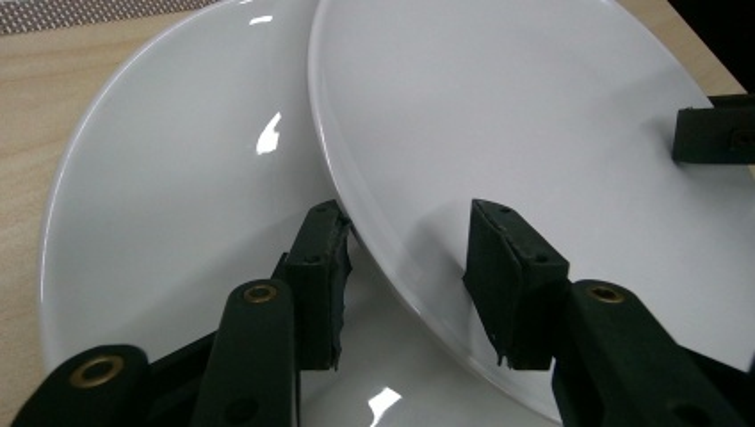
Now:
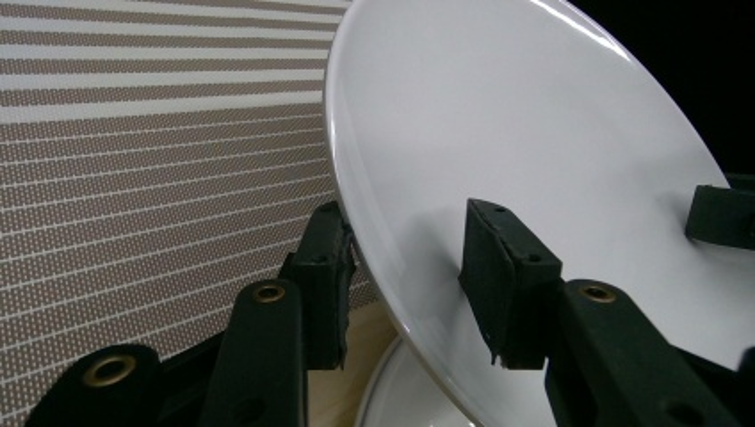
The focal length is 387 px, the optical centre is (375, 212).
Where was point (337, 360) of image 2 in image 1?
on the gripper
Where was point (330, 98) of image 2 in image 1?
moved
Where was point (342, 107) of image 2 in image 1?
moved
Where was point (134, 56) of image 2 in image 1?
out of view
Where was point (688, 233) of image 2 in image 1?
moved
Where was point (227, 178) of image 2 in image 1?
out of view
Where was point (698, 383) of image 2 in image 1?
on the gripper
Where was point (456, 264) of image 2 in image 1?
moved
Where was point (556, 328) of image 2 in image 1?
on the gripper
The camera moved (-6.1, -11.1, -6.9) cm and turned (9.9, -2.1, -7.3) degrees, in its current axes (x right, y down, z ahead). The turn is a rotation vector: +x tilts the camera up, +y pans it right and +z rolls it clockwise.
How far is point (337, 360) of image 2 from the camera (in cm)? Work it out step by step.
Match in image 1: it moves with the camera, so can't triangulate
Depth ≈ 7.7 cm
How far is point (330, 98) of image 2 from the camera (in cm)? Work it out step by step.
Match in image 1: it moved, so can't triangulate
Depth ≈ 9.8 cm
